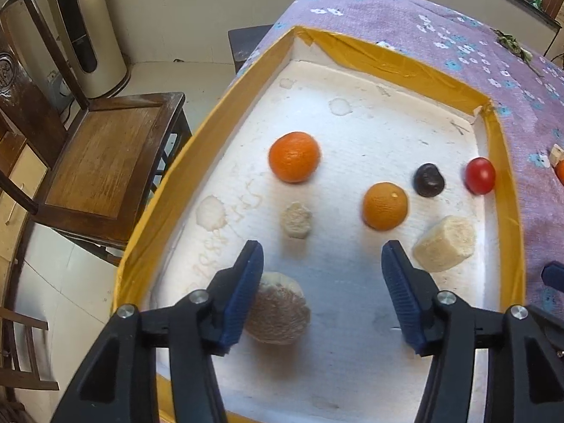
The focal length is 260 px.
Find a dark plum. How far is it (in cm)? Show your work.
Position in the image: (429, 179)
Edge pixels: (419, 166), (436, 196)
Apparent size = √((436 - 419)² + (196 - 166)²) = 34 px
Physical size ≈ 2.6 cm
Depth = focal length × physical size / apparent size = 260 × 2.6 / 34 = 19.9 cm
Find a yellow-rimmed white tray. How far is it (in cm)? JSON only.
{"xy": [502, 182], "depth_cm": 18.8}
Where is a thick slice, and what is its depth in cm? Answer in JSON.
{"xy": [444, 243], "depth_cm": 14.5}
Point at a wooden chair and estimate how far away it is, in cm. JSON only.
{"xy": [103, 156], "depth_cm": 48.6}
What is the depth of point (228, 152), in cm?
18.9
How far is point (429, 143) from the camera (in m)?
0.233
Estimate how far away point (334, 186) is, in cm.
19.0
